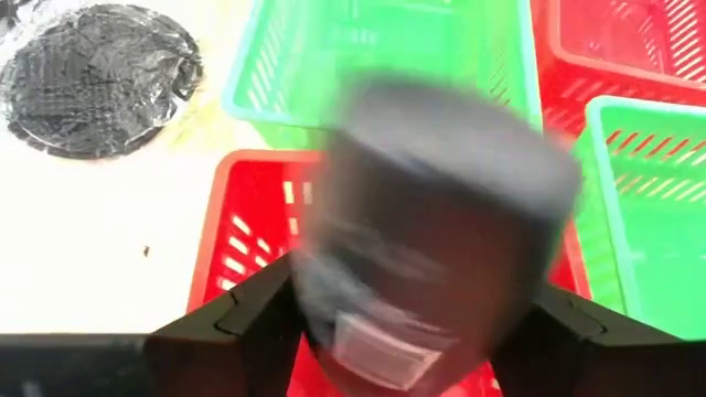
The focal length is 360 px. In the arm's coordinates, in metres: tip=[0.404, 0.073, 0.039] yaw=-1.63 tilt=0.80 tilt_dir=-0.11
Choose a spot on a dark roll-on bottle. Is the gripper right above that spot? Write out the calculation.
Dark roll-on bottle: at (447, 186)
Spot straight below the gripper: (387, 260)
Gap right in the image ≈ -0.001 m
Gap up in the image ≈ -0.007 m (measured parallel to the ground, though from here the point appears above the landing spot)
Image right, in the arm's axes = (cos(yaw), sin(yaw)) = (cos(-1.63), sin(-1.63)) = (-0.059, -0.998)
Image up, in the arm's axes = (-sin(yaw), cos(yaw)) = (0.998, -0.059)
Move = gap right * image right + gap up * image up = -0.001 * (-0.059, -0.998) + (-0.007) * (0.998, -0.059) = (-0.007, 0.001) m
Goal = tip + move = (0.404, 0.073) + (-0.007, 0.001) = (0.397, 0.074) m
Distance to move = sqrt((-0.007)^2 + 0.001^2) = 0.007 m
Lined up (within 0.02 m)? 0.007 < 0.02, so yes
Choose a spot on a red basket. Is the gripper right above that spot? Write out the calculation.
Red basket: at (260, 185)
Spot straight below the gripper: (387, 260)
Gap right in the image ≈ -0.042 m
Gap up in the image ≈ 0.027 m
Image right, in the arm's axes = (cos(yaw), sin(yaw)) = (cos(-1.63), sin(-1.63)) = (-0.059, -0.998)
Image up, in the arm's axes = (-sin(yaw), cos(yaw)) = (0.998, -0.059)
Move = gap right * image right + gap up * image up = -0.042 * (-0.059, -0.998) + 0.027 * (0.998, -0.059) = (0.029, 0.040) m
Goal = tip + move = (0.404, 0.073) + (0.029, 0.040) = (0.433, 0.113) m
Distance to move = sqrt(0.029^2 + 0.040^2) = 0.049 m
Lined up (within 0.02 m)? 0.049 >= 0.02, so no
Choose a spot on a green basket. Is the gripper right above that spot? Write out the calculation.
Green basket: at (455, 42)
Spot straight below the gripper: (387, 260)
Gap right in the image ≈ 0.052 m
Gap up in the image ≈ 0.146 m
Image right, in the arm's axes = (cos(yaw), sin(yaw)) = (cos(-1.63), sin(-1.63)) = (-0.059, -0.998)
Image up, in the arm's axes = (-sin(yaw), cos(yaw)) = (0.998, -0.059)
Move = gap right * image right + gap up * image up = 0.052 * (-0.059, -0.998) + 0.146 * (0.998, -0.059) = (0.143, -0.061) m
Goal = tip + move = (0.404, 0.073) + (0.143, -0.061) = (0.547, 0.012) m
Distance to move = sqrt(0.143^2 + (-0.061)^2) = 0.155 m
Lined up (within 0.02 m)? 0.155 >= 0.02, so no
